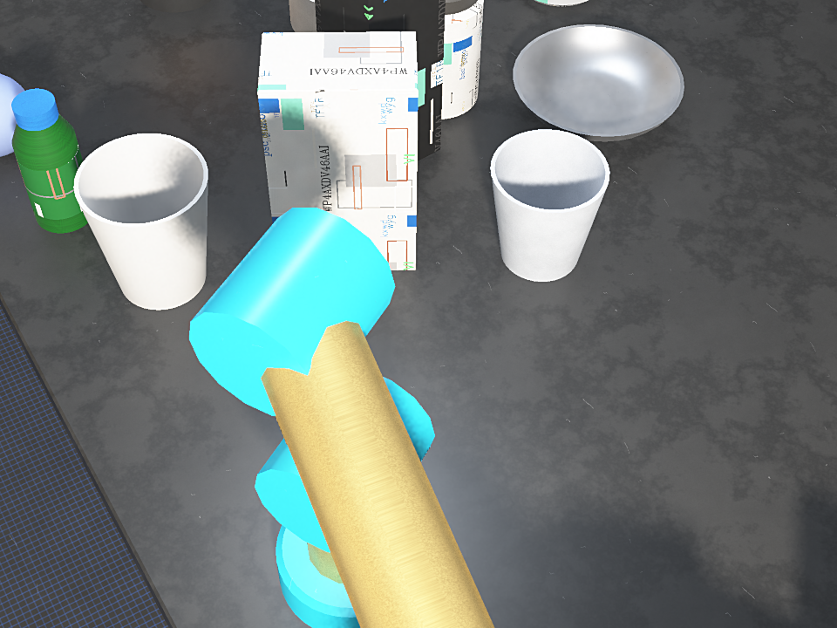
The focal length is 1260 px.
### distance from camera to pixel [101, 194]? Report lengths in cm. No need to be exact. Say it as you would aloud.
eighty-nine centimetres

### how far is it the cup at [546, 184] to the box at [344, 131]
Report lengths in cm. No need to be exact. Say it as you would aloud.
eighteen centimetres

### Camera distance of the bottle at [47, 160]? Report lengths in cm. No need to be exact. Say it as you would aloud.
ninety centimetres

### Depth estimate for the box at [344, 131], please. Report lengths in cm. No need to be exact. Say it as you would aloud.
eighty-three centimetres

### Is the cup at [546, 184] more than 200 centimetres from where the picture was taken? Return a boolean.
false

